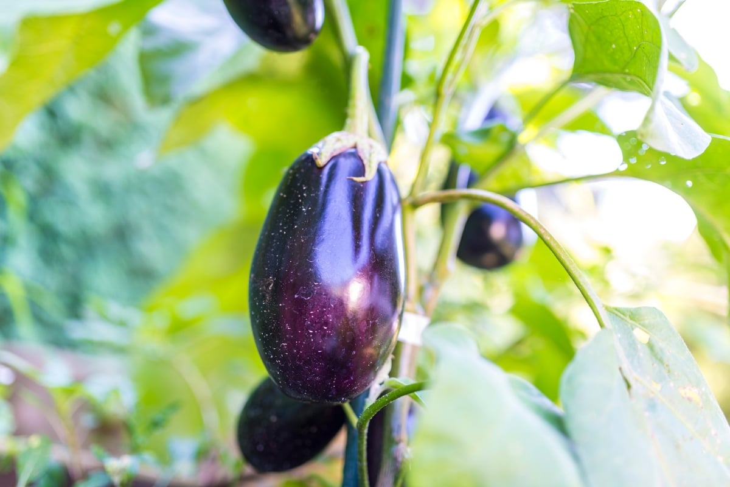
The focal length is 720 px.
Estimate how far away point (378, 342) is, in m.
0.368
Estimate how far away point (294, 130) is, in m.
0.739
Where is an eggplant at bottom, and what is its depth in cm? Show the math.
Position in the image: (284, 428)
Opposite edges: (237, 432), (344, 423)
Size in pixels = √((344 - 237)² + (432 - 423)²) = 107 px
Actual size ≈ 7.2 cm
Distance = focal length · actual size / size in pixels = 720 · 7.2 / 107 = 48.4 cm
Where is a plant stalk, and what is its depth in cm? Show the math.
Position in the image: (358, 94)
Opposite edges: (356, 134), (360, 46)
Size in pixels = √((360 - 356)² + (134 - 46)²) = 88 px
Actual size ≈ 5.4 cm
Distance = focal length · actual size / size in pixels = 720 · 5.4 / 88 = 44.2 cm
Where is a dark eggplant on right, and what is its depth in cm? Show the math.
Position in the image: (485, 227)
Opposite edges: (455, 162), (503, 266)
Size in pixels = √((503 - 455)² + (266 - 162)²) = 115 px
Actual size ≈ 11.3 cm
Distance = focal length · actual size / size in pixels = 720 · 11.3 / 115 = 70.7 cm
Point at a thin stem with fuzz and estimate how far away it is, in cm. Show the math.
Position in the image: (535, 227)
Opposite edges: (428, 192), (608, 319)
Size in pixels = √((608 - 428)² + (319 - 192)²) = 220 px
Actual size ≈ 11.4 cm
Distance = focal length · actual size / size in pixels = 720 · 11.4 / 220 = 37.3 cm
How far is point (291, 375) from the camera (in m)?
0.369
